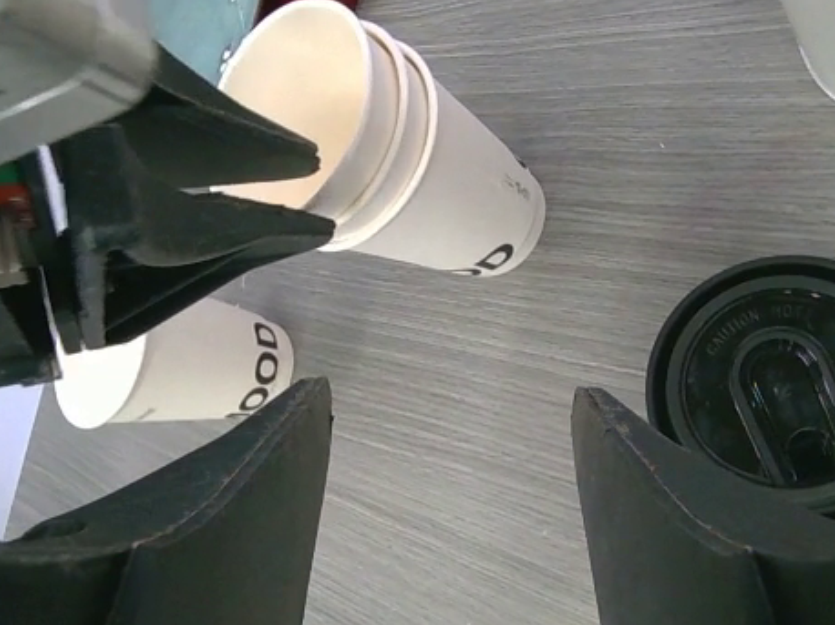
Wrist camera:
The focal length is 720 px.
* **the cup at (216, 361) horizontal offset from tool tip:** Left 13cm.
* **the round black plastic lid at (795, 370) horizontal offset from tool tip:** Right 10cm.
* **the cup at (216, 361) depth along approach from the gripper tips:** 15cm.
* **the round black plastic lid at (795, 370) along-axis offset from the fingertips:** 5cm.
